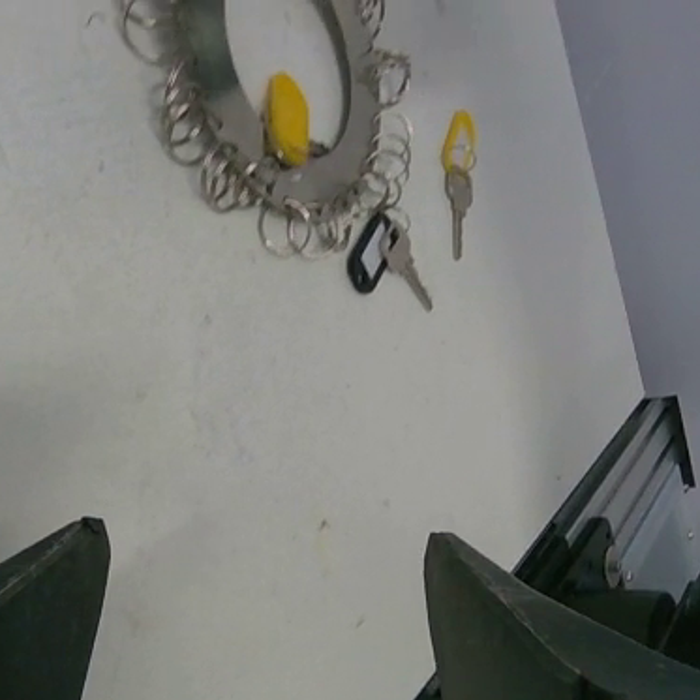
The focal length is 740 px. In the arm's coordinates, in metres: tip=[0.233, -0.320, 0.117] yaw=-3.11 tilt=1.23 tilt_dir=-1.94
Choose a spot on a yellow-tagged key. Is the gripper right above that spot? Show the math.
Yellow-tagged key: pixel (288, 121)
Going straight down, the gripper lands at: (17, 552)
Gap right in the picture ~ 0.096 m
Gap up in the picture ~ 0.180 m
Picture right, in the arm's axes = (cos(yaw), sin(yaw)) = (cos(-3.11), sin(-3.11)) = (-1.000, -0.032)
Picture up, in the arm's axes = (-sin(yaw), cos(yaw)) = (0.032, -1.000)
Move = gap right * picture right + gap up * picture up = 0.096 * (-1.000, -0.032) + 0.180 * (0.032, -1.000) = (-0.090, -0.183) m
Target = tip + move = (0.233, -0.320) + (-0.090, -0.183) = (0.143, -0.503) m
Distance to move = sqrt((-0.090)**2 + (-0.183)**2) = 0.204 m
Lined up (within 0.02 m)? 0.204 >= 0.02, so no
